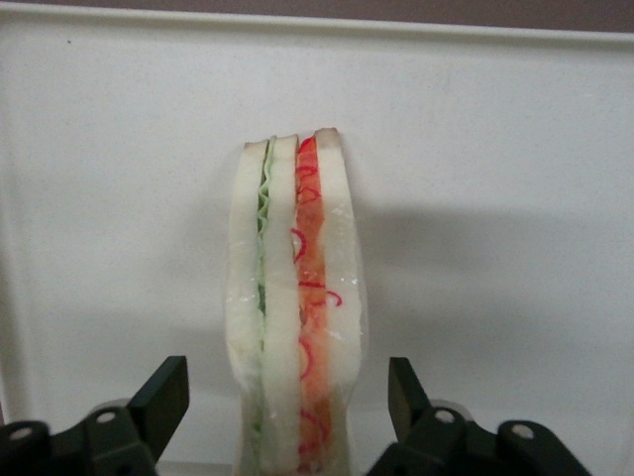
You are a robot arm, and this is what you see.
At what distance from the camera does the sandwich appear in millimetres? (Use 'skip' if it's out of view.)
139
